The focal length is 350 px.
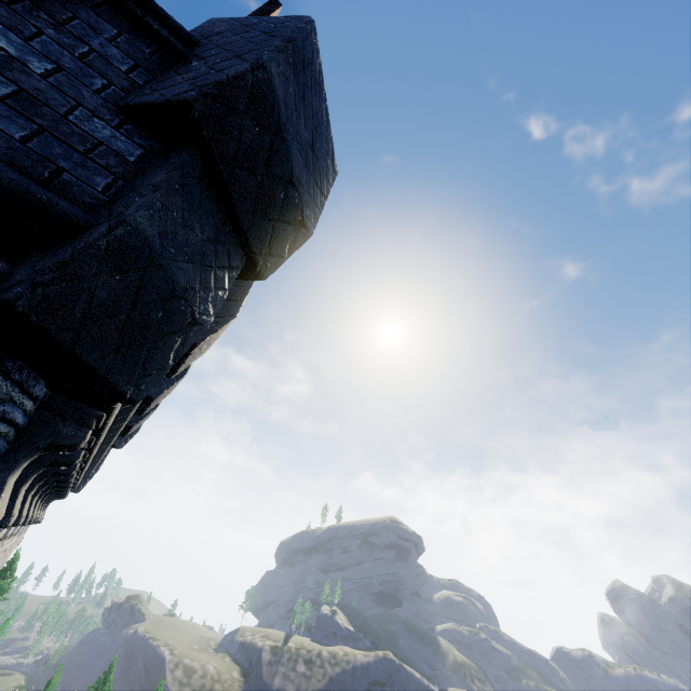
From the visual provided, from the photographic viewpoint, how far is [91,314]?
169 centimetres

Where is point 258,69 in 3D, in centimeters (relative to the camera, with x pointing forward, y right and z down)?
(219, -55, -175)

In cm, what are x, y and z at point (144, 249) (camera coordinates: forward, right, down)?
(182, -106, -50)

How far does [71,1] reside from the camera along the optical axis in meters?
2.14

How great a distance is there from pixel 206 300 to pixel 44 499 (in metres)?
6.20

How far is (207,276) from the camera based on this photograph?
2.33 metres

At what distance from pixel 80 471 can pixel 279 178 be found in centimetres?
558

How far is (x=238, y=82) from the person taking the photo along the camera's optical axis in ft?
6.92

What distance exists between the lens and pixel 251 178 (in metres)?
2.45

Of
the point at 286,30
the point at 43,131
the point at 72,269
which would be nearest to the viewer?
the point at 72,269

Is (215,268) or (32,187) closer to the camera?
(32,187)

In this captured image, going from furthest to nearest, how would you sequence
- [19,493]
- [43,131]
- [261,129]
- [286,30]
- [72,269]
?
[19,493] → [286,30] → [261,129] → [43,131] → [72,269]

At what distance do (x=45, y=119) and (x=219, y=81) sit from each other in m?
0.93

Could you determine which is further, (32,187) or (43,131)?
(43,131)

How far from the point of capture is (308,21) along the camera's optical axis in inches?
111

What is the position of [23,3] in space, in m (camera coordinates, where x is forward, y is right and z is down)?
(1.94, -1.81, -1.92)

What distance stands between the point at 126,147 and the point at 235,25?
1956 millimetres

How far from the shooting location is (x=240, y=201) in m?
2.45

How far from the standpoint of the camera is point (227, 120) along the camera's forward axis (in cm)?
214

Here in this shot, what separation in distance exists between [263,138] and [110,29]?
44.9 inches

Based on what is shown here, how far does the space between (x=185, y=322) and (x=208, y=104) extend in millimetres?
1292

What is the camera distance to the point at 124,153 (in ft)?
6.48
